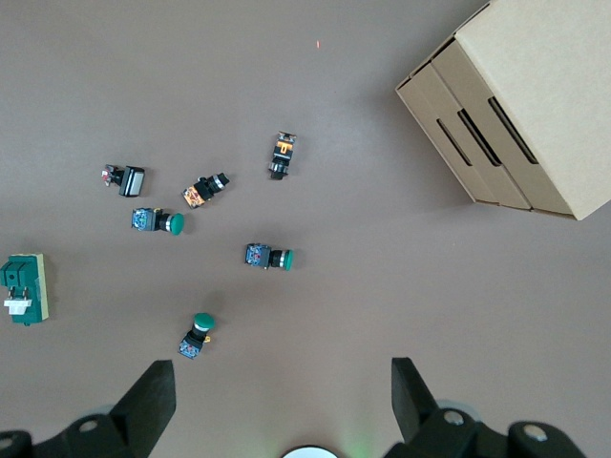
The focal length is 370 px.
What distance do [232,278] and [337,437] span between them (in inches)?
14.81

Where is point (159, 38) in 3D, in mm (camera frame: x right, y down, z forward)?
(-243, -315, 601)

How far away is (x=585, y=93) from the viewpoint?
0.378m

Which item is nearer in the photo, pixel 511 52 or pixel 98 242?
pixel 511 52

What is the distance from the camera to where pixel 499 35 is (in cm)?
36.9

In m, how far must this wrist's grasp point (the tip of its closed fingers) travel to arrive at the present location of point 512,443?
0.094

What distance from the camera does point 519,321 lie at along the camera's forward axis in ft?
2.247

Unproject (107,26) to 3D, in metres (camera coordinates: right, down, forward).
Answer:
(-0.327, -0.334, 0.597)

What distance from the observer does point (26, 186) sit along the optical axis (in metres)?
0.633

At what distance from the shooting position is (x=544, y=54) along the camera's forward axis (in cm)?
37.2

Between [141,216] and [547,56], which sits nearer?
[547,56]

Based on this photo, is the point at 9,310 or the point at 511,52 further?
the point at 9,310

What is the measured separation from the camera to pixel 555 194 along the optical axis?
40.3 centimetres

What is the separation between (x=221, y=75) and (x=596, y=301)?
78.8 centimetres

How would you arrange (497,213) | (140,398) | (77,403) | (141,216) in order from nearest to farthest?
(140,398)
(141,216)
(497,213)
(77,403)

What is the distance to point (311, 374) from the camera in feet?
2.279

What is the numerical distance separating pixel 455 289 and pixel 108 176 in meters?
0.638

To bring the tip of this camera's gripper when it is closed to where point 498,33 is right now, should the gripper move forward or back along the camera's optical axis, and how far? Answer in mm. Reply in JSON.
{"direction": "forward", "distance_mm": 205}

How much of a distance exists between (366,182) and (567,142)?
0.309 m

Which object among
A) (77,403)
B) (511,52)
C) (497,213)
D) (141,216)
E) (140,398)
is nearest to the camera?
(140,398)

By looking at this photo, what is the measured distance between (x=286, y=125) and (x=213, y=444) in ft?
2.030

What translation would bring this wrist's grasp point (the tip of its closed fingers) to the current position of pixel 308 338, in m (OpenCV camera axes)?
(0.013, 0.140, 0.520)

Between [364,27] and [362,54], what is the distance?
4.3cm

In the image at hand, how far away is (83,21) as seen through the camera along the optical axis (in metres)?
0.595

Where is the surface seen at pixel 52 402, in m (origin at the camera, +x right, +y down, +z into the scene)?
(-0.485, 0.326, 0.694)

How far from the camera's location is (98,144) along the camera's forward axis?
62.4 centimetres

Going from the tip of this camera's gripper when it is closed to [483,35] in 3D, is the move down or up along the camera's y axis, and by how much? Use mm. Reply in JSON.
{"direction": "up", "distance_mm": 256}
